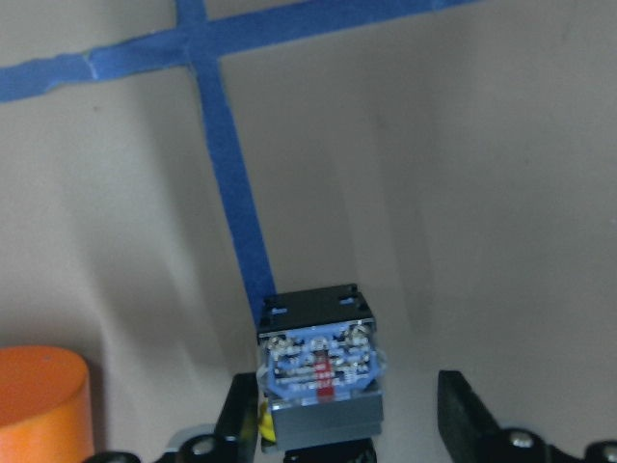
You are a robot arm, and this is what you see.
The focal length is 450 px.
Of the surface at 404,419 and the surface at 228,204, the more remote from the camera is the surface at 404,419.
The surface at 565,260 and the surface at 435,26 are 9 cm apart.
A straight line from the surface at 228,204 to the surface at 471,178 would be 8 cm long.
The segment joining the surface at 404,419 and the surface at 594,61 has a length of 14 cm.
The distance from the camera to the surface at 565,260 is 15 cm.
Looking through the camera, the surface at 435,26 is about 13 cm away.
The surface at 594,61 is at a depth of 14 cm.
